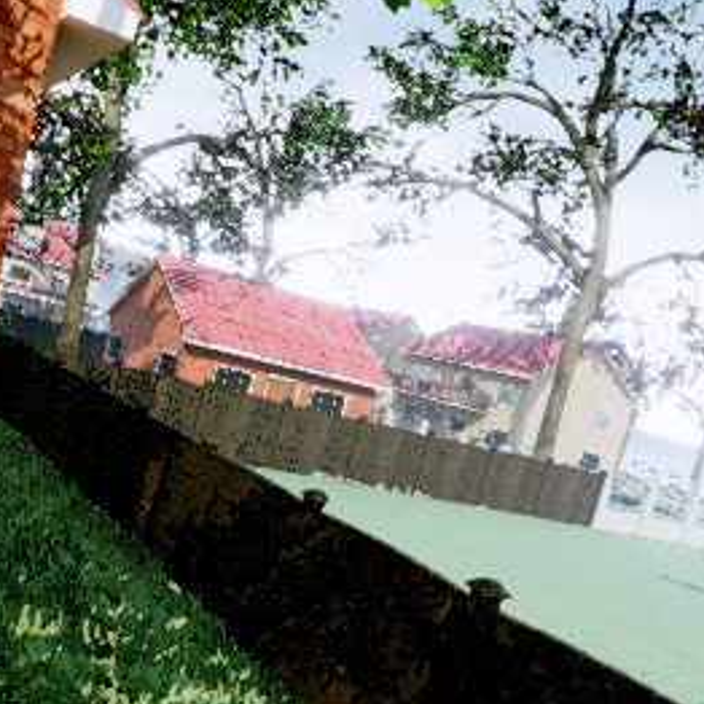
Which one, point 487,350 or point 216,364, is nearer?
point 216,364

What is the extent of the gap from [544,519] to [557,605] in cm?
1718

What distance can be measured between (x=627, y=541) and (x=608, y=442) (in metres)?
25.4

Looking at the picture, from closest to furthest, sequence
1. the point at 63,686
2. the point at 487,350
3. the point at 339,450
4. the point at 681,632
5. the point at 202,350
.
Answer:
the point at 63,686, the point at 681,632, the point at 339,450, the point at 202,350, the point at 487,350

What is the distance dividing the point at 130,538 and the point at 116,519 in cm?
143

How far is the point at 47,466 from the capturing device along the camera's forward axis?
736 inches

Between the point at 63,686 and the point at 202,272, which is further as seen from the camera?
the point at 202,272

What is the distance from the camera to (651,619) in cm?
2275

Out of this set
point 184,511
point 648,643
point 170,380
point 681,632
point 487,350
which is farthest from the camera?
point 487,350

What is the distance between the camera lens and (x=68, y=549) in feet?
42.0

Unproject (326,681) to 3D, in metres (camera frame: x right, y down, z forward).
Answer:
(-0.33, 3.88, 9.94)

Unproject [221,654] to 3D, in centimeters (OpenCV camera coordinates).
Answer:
(-172, 399, 1093)

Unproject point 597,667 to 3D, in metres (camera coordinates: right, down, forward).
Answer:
(1.94, 2.59, 7.29)

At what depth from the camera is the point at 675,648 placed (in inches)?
793

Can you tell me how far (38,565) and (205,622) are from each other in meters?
2.59

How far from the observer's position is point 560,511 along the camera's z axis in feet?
127

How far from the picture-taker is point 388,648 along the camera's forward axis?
30.4 ft

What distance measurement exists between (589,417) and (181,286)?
34.7 meters

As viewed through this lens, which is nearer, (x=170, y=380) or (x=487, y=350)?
(x=170, y=380)

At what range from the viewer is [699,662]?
19514mm

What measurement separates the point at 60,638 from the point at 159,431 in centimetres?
568

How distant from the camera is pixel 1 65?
23.6 ft

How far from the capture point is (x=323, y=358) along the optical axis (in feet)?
128
